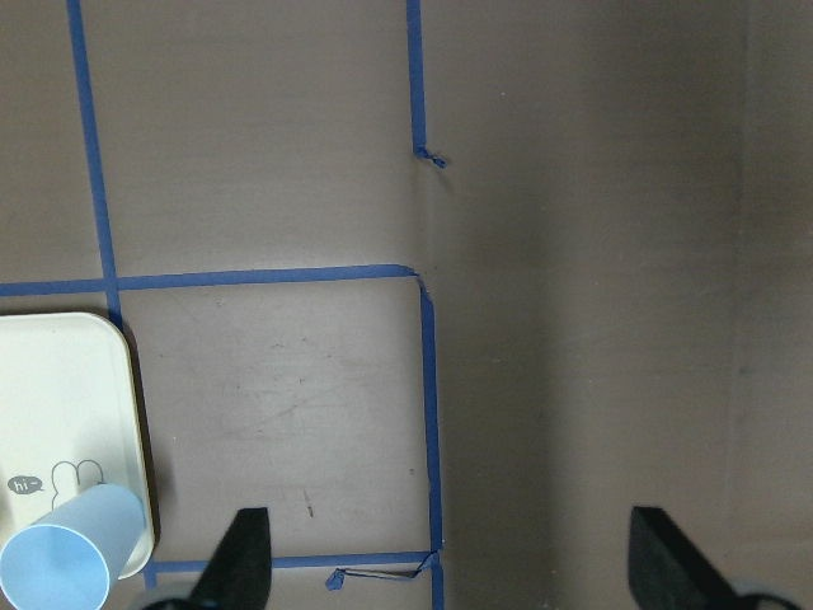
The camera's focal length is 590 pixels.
the pale blue cup side-to-side offset: 28 centimeters to the left
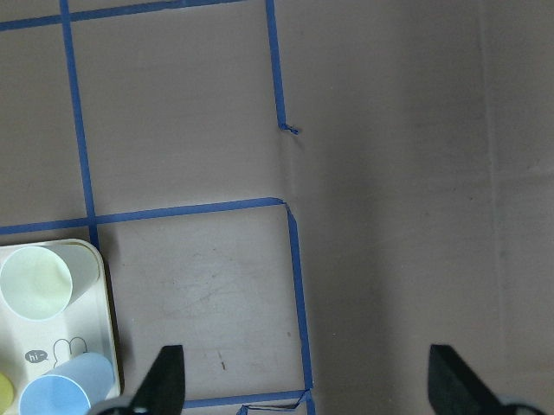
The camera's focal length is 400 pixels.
the pale blue cup side-to-side offset: 22 centimeters to the left
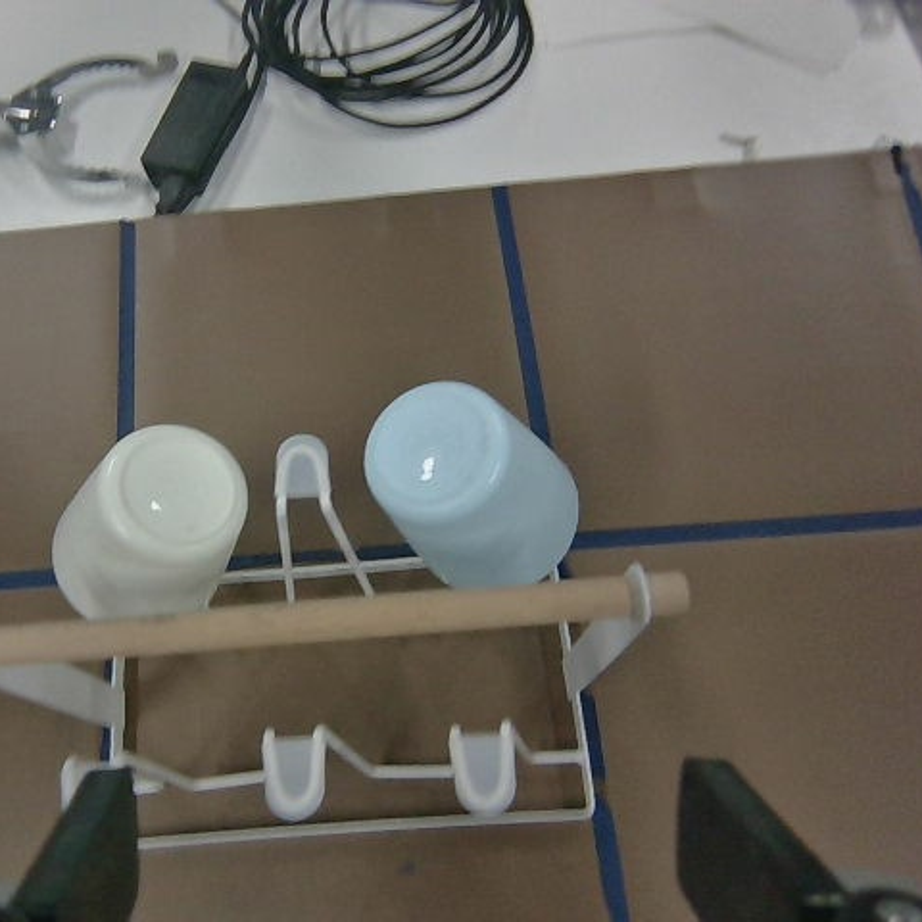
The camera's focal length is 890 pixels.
the pale blue cup side-to-side offset: 4 centimeters to the right
